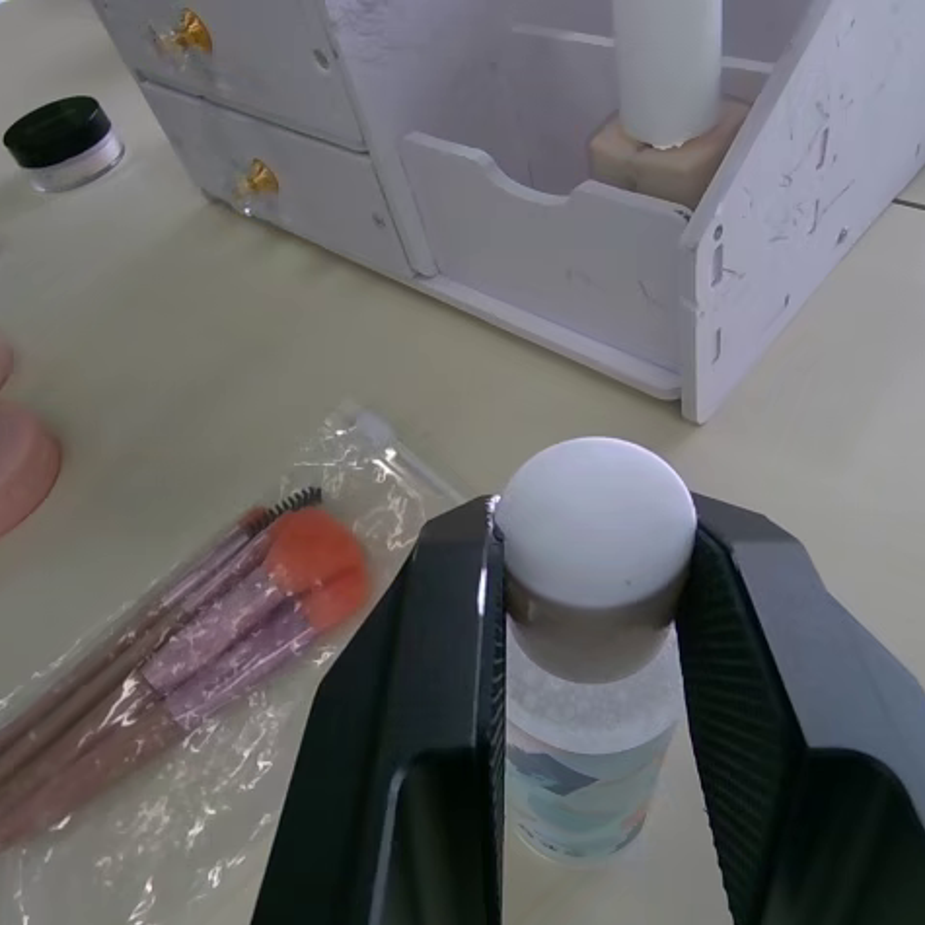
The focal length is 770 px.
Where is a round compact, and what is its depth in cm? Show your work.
Position in the image: (69, 145)
Opposite edges: (23, 167), (107, 121)
Apparent span = sqrt((107 - 23)^2 + (167 - 121)^2) = 96 px
True span: about 4.9 cm
Depth = focal length * true span / apparent span = 770 * 4.9 / 96 = 39.3 cm
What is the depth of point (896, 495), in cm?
19.5
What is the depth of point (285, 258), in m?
0.320
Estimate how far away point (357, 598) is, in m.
0.203
